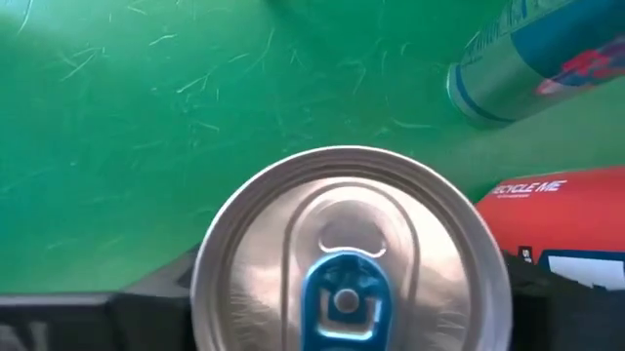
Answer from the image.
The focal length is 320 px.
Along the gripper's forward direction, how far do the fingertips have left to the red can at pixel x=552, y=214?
About 0.4 in along the axis.
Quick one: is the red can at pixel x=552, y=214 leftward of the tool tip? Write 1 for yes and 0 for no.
0
